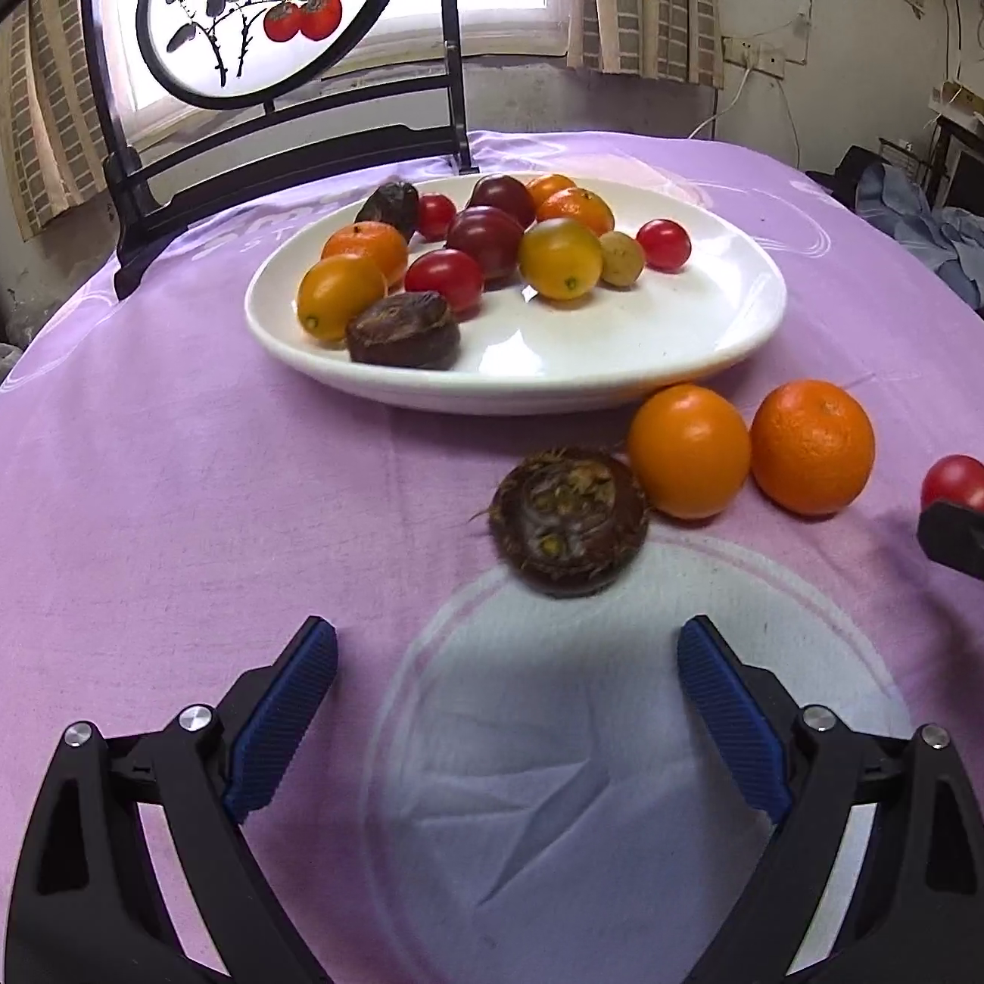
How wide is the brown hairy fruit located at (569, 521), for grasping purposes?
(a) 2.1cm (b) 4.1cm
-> b
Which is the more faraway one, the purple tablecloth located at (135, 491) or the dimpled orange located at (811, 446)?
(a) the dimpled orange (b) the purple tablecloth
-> b
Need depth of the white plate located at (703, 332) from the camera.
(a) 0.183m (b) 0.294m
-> a
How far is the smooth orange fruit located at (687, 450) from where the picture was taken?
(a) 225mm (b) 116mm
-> b
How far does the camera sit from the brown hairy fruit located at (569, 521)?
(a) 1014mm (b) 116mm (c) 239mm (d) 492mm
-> b
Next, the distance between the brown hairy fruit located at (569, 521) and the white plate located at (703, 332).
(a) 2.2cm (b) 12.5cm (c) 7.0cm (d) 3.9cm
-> b
